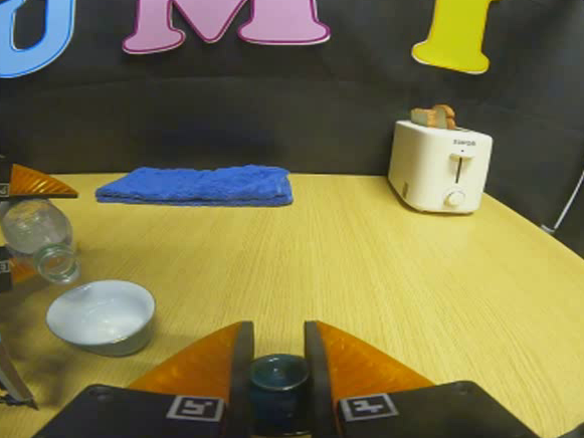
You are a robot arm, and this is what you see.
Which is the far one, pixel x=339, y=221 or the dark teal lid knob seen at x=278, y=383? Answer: pixel x=339, y=221
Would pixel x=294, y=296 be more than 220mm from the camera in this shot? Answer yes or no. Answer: Yes
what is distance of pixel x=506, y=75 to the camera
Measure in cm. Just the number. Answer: 52.5
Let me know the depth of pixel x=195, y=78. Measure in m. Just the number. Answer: 0.553
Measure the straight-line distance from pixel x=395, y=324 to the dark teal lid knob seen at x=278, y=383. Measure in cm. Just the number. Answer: 19.2
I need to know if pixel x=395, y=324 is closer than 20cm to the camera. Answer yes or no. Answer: No
